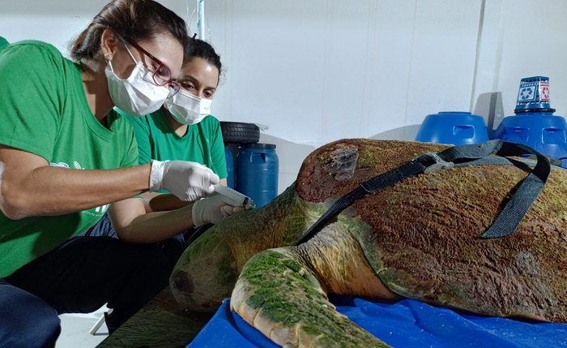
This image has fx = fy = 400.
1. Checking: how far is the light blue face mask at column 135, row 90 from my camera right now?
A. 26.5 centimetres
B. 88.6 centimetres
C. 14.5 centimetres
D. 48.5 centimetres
B
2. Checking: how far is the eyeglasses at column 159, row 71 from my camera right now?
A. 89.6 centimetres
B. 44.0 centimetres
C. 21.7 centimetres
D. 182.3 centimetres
A
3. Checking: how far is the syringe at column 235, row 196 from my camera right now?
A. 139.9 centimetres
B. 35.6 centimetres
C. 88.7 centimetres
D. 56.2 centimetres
C
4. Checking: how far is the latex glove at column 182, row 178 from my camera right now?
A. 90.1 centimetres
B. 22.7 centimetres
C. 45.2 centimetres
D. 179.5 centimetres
A
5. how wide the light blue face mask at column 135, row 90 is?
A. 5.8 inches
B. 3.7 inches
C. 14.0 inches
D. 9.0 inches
A
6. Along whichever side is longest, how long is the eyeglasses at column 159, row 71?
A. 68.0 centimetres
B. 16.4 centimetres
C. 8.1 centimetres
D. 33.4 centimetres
B
